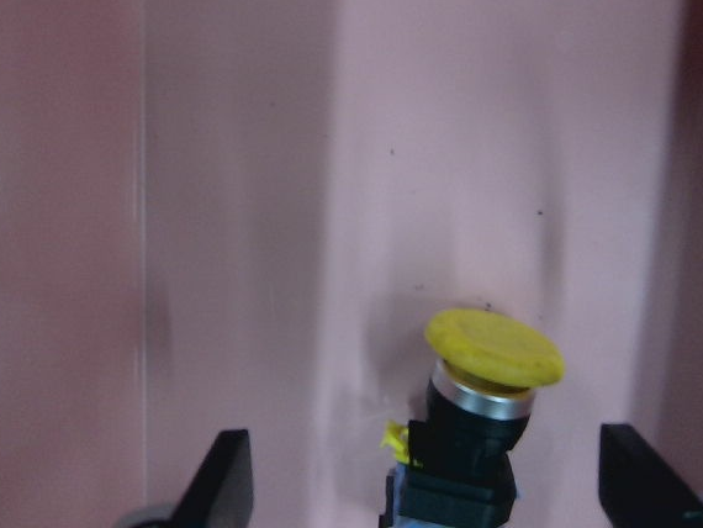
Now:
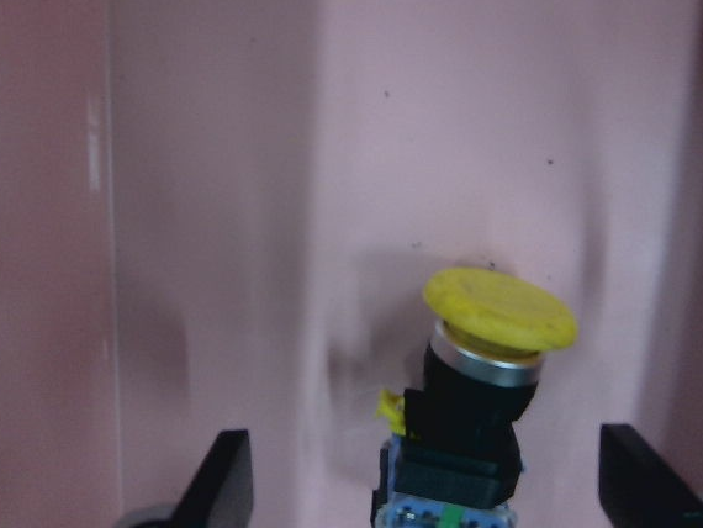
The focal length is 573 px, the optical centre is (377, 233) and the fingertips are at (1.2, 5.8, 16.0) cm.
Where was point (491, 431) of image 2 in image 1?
[487, 459]
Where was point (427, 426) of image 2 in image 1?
[429, 454]
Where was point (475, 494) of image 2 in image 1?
[473, 518]
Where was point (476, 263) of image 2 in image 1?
[474, 304]
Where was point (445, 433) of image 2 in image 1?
[446, 462]
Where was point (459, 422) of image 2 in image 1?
[458, 451]
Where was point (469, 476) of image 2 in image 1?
[468, 501]
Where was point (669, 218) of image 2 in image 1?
[650, 264]
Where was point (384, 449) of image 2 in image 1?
[389, 476]
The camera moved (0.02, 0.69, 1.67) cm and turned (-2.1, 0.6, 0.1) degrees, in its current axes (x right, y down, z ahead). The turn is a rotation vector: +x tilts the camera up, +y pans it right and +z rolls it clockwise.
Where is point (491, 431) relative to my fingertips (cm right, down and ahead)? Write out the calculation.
Match in image 1: (487, 459)
Lens distortion: small
With the camera's turn undone = (487, 459) rotated by (2.1, -0.6, -0.1) degrees = (480, 434)
Disparity in x = 480 − 491 = -11 px
Pixels from centre = 480 − 377 = 103 px
Depth = (focal length × move right − pixels from centre × move ahead) / disparity = (573 × 0.02 − 103 × 1.67) / (-11) = (11.46 − 172.01) / (-11) = -160.55 / (-11) = 14.6 cm
Right of the camera = (x − centre x) × depth / focal length = (491 − 377) × 14.6 / 573 = 2.9 cm
Down from the camera = (y − centre y) × depth / focal length = (431 − 233) × 14.6 / 573 = 5.0 cm
From the fingertips = (right, down, depth) − fingertips = (2.9, 5.0, 14.6) − (1.2, 5.8, 16.0) = (1.7, -0.8, -1.4) cm
If I closed now, would that point be between the fingertips? yes
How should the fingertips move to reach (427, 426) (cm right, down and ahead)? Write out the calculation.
Match in image 1: (429, 454)
Lens distortion: small
With the camera's turn undone = (429, 454) rotated by (2.1, -0.6, -0.1) degrees = (423, 430)
Disparity in x = 423 − 427 = -4 px, too small to triangulate
Depth ≈ 14.7 cm
Right of the camera = (x − centre x) × depth / focal length = (427 − 377) × 14.7 / 573 = 1.3 cm
Down from the camera = (y − centre y) × depth / focal length = (426 − 233) × 14.7 / 573 = 5.0 cm
From the fingertips = (right, down, depth) − fingertips = (1.3, 5.0, 14.7) − (1.2, 5.8, 16.0) = (0.1, -0.8, -1.3) cm
If I closed now, would that point be between the fingertips? yes
